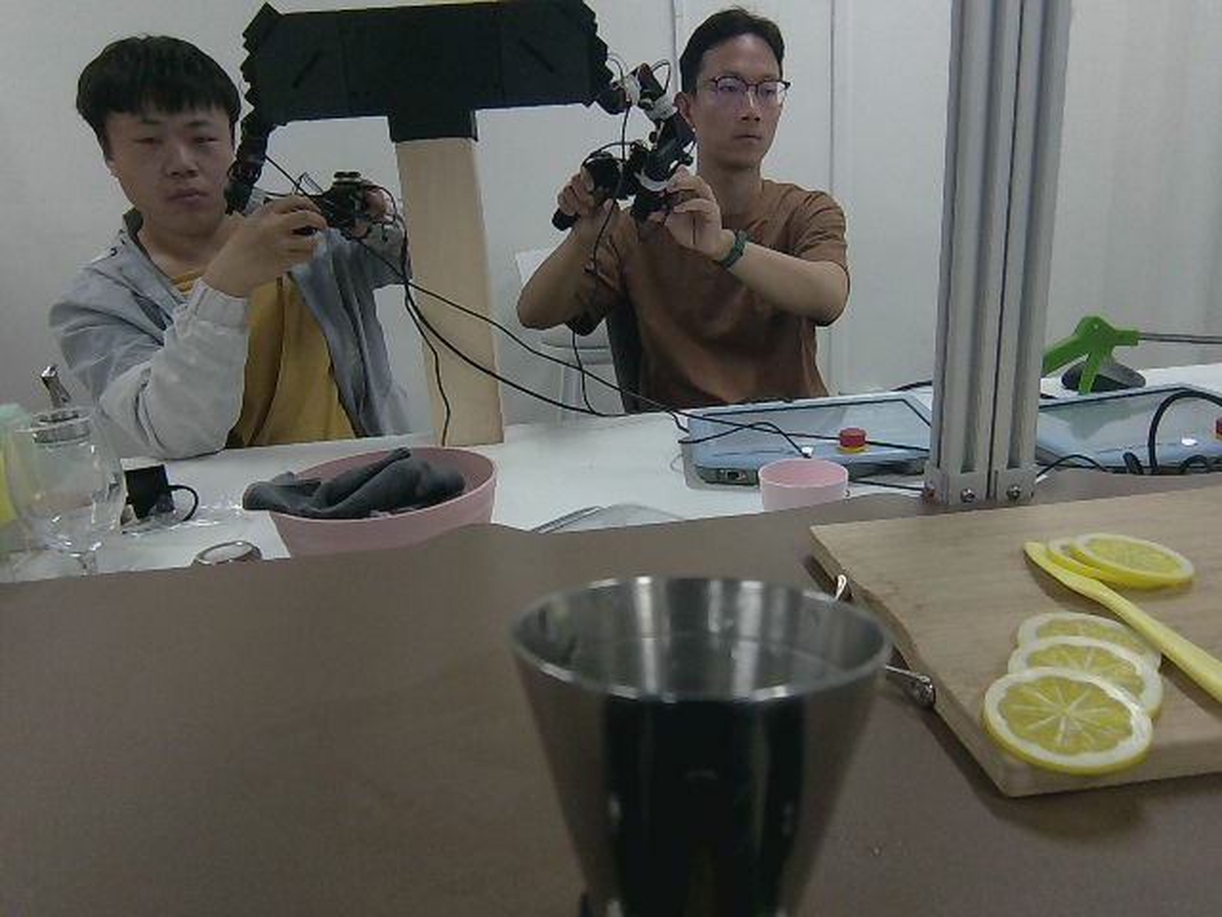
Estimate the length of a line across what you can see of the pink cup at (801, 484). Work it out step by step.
Physical size ≈ 7.0 cm
Endpoints: (760, 484), (846, 484)
Size in pixels = 846 − 760 = 86 px
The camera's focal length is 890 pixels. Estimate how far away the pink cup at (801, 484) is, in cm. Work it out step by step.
Distance from the camera = focal length × physical size / size in pixels = 890 × 7.0 / 86 = 72.4 cm
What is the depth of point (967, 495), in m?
0.60
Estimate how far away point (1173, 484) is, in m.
0.62
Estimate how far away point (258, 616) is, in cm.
52.1
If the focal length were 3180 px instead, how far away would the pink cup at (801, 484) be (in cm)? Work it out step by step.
Distance from the camera = focal length × physical size / size in pixels = 3180 × 7.0 / 86 = 258.8 cm
